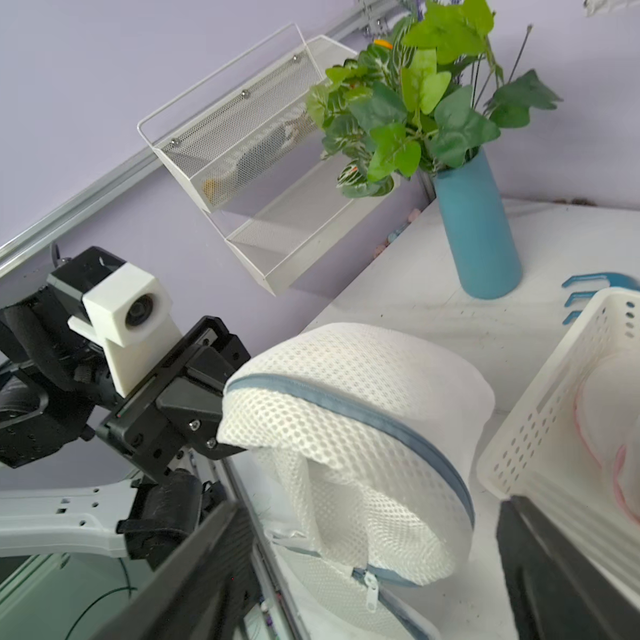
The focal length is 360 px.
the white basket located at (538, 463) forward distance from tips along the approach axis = 220 millimeters
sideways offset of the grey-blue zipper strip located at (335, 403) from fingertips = Left 16 millimeters
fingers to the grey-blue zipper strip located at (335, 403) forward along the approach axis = 61 millimeters
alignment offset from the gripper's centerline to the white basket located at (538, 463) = Right 181 millimeters, then down 224 millimeters
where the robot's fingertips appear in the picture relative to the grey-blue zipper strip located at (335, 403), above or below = Below
